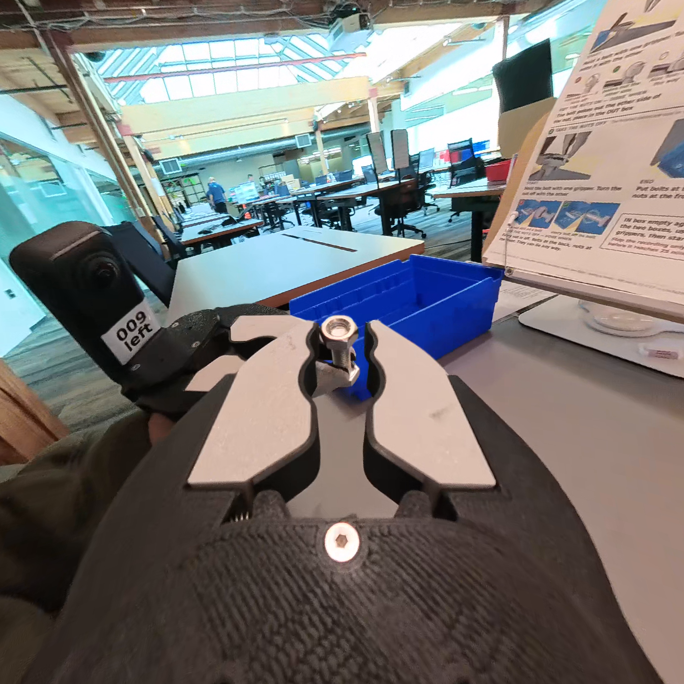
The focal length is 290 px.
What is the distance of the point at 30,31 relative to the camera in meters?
3.24

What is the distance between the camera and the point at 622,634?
0.04 m

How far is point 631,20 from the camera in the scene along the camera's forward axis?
0.33 metres

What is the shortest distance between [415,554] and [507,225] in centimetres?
49.1

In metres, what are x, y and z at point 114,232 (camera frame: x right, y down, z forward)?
(-0.849, -0.411, 1.073)

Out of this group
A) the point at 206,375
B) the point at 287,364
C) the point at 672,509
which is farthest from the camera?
the point at 672,509

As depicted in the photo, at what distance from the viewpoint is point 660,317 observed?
294 millimetres

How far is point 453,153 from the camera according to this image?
4030mm

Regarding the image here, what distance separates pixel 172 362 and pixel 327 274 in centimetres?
63.7

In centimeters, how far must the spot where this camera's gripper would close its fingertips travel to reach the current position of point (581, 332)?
45.0

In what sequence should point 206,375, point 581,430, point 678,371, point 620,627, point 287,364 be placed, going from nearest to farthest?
point 620,627
point 287,364
point 206,375
point 581,430
point 678,371

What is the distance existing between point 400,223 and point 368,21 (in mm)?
2906

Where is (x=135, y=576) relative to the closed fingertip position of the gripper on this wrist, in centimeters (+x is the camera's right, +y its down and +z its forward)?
(-3.5, 4.8, -9.6)

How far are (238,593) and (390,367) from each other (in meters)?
0.07

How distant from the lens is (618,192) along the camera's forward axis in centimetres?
32.4

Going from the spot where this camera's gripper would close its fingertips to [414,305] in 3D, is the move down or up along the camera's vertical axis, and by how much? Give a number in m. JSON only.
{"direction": "up", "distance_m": 0.070}

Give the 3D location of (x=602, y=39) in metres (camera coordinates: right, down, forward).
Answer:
(0.321, -0.373, 0.353)

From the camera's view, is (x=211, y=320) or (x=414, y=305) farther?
(x=414, y=305)

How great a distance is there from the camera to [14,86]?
4.25m

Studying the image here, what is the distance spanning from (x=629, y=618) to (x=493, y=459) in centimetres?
23.4

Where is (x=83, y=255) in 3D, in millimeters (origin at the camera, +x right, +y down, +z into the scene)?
(-134, -45, 148)

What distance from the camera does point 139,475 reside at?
0.06m

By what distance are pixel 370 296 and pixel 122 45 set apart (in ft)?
17.98

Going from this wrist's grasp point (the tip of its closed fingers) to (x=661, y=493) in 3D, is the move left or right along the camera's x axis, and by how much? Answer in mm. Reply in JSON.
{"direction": "right", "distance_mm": 260}

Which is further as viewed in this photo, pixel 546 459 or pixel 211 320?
pixel 546 459

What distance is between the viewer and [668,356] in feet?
1.14

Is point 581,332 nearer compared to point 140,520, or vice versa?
point 140,520
